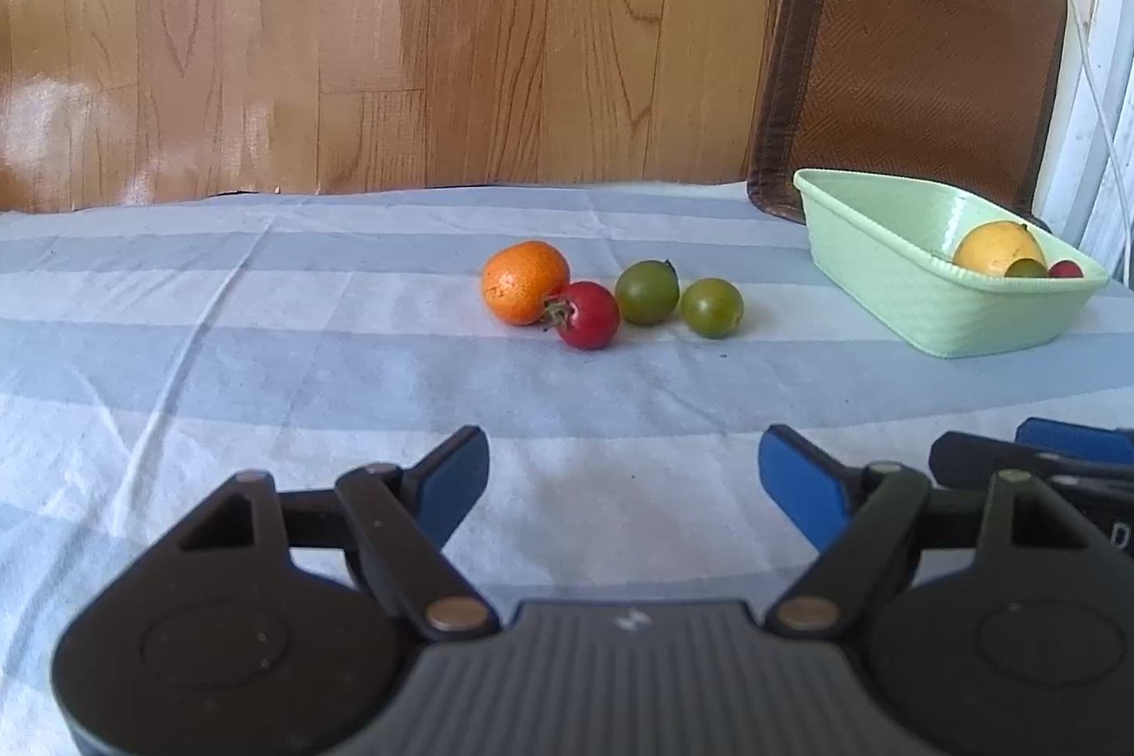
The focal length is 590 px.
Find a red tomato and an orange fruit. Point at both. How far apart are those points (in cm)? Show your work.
Red tomato: at (584, 313), depth ≈ 23.9 cm
Orange fruit: at (531, 270), depth ≈ 24.4 cm
Gap across the image ≈ 2.9 cm
Depth gap = 24.4 - 23.9 = 0.5 cm
Distance = sqrt(gap across the image^2 + depth gap^2) = sqrt(2.9^2 + 0.5^2) = 2.9 cm
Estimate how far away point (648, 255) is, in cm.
35.2
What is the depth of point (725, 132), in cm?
48.7
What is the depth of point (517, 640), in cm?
5.3
